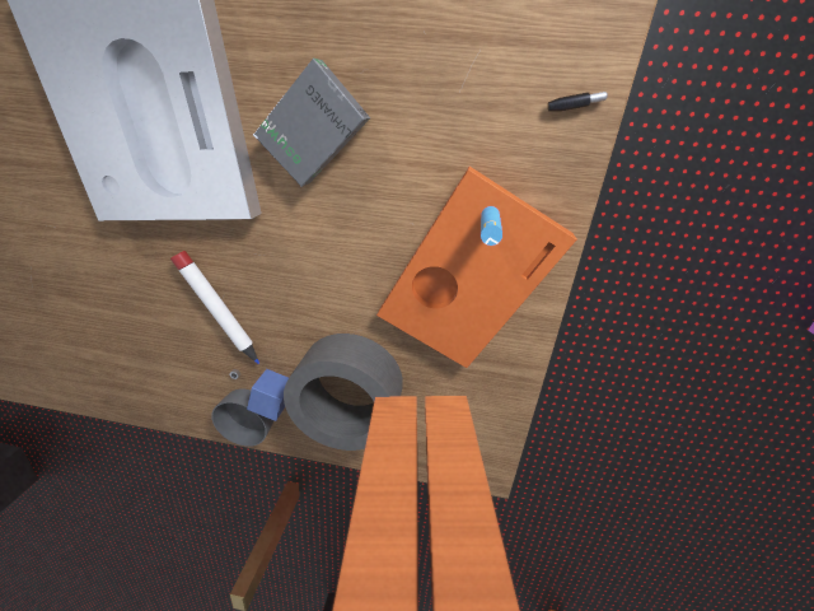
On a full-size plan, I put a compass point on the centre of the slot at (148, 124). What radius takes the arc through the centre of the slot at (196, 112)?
Around 4 centimetres.
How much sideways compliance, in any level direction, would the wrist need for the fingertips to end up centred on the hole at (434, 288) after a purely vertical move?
Around 6 centimetres.
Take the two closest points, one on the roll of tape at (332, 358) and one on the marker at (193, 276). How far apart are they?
Around 5 centimetres.
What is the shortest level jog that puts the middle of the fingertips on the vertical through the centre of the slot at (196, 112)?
Around 21 centimetres.
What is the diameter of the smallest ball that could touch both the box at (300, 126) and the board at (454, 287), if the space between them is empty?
Around 8 centimetres.
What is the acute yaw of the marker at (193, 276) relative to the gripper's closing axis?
Around 65°.
